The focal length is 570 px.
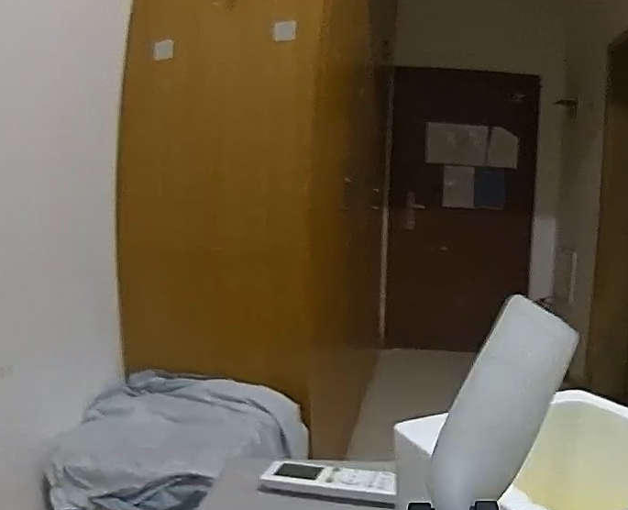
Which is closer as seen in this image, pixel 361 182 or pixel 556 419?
pixel 556 419

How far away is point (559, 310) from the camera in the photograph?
11.571 feet

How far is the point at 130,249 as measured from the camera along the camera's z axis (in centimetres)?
164.1

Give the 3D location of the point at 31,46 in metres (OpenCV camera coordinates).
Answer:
(-0.689, -0.517, 1.164)

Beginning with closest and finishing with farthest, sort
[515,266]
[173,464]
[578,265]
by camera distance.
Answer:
[173,464]
[578,265]
[515,266]

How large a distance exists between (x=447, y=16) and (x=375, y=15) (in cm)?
148.2

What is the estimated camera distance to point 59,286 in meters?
1.35

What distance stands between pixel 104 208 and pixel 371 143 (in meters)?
1.76

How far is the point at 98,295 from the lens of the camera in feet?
5.07

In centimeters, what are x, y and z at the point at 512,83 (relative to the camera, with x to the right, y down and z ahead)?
(135.7, -129.5, 379.8)

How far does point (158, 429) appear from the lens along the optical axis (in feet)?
4.38

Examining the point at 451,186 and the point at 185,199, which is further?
the point at 451,186

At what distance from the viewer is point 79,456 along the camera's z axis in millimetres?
1212

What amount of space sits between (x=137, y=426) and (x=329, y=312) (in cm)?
80.7

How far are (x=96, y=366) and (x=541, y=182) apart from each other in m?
3.30

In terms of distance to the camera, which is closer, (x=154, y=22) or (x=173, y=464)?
(x=173, y=464)

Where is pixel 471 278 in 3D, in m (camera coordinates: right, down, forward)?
(1.130, 0.159, 3.960)

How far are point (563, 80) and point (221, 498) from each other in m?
3.97

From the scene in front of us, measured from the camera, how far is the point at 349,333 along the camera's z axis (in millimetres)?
2464

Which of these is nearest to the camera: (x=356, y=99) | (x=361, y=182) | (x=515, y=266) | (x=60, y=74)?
(x=60, y=74)

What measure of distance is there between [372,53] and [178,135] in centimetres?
146.2

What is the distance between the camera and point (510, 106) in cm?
381.6

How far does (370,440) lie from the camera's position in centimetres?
249.4
